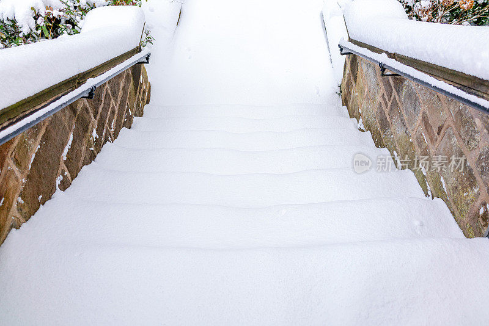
Q: How much distance separates the camera from point column 446, row 198?
A) 1.10 metres B) 1.73 metres
A: B)
Q: For my depth test, please say which of point column 381, row 254 and the snow-covered step @ column 246, row 223 is the farther object.
A) the snow-covered step @ column 246, row 223 B) point column 381, row 254
A: A)
Q: From this vantage point, how far off is point column 258, row 257?
A) 1.48 metres B) 2.68 metres C) 4.86 metres
A: A)
Q: How far from the camera would you say point column 179, row 185 is?
A) 4.23 metres B) 2.97 metres C) 2.09 metres
A: C)
Q: Roughly how far is point column 446, row 198 from the snow-covered step @ column 246, row 223 in the actual scene?
A) 0.61 metres B) 0.39 metres C) 0.95 metres
A: C)
Q: how far is it point column 179, row 185 to point column 258, row 257
A) 0.78 metres B) 1.62 metres
A: A)
